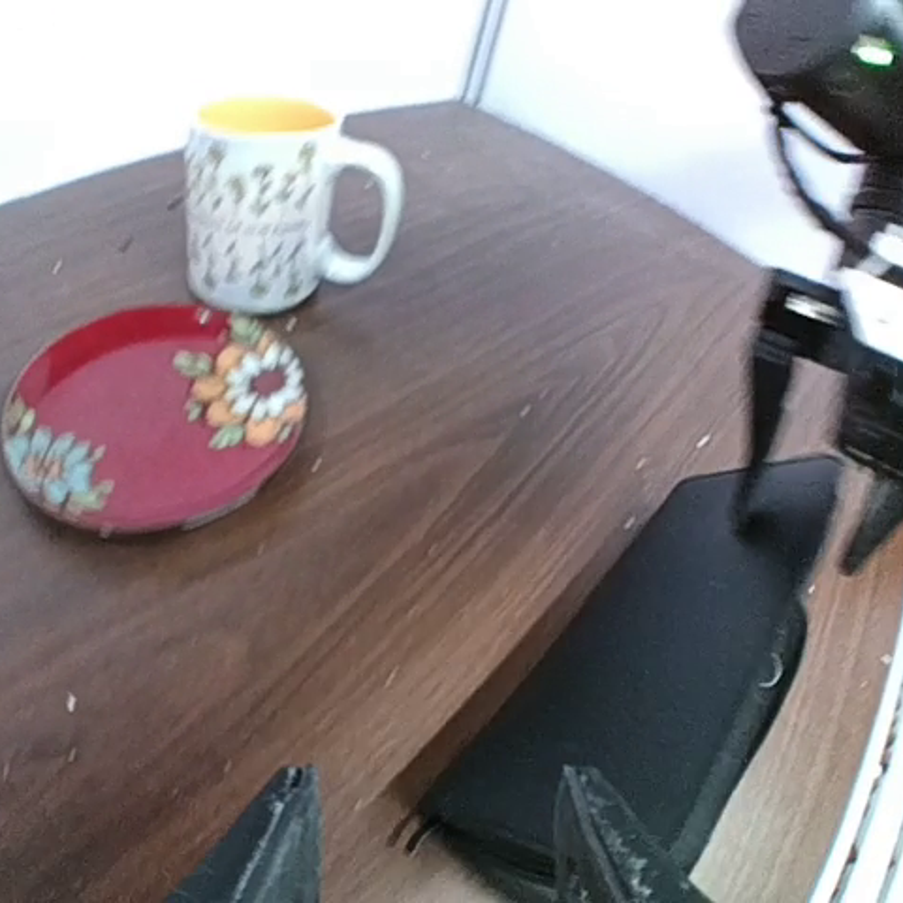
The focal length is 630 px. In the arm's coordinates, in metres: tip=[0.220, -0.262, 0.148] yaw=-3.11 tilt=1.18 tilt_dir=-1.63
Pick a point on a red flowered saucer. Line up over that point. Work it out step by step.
Red flowered saucer: pixel (149, 422)
Spot straight below the gripper: (357, 875)
Gap right in the picture ≈ -0.121 m
Gap up in the picture ≈ 0.192 m
Picture right, in the arm's axes = (cos(yaw), sin(yaw)) = (cos(-3.11), sin(-3.11)) = (-1.000, -0.032)
Picture up, in the arm's axes = (-sin(yaw), cos(yaw)) = (0.032, -1.000)
Move = gap right × picture right + gap up × picture up = -0.121 × (-1.000, -0.032) + 0.192 × (0.032, -1.000) = (0.127, -0.188) m
Goal = tip + move = (0.220, -0.262) + (0.127, -0.188) = (0.347, -0.450) m
Distance to move = √(0.127² + (-0.188)²) = 0.227 m
Already lined up (within 0.02 m)? 0.227 ≥ 0.02, so no
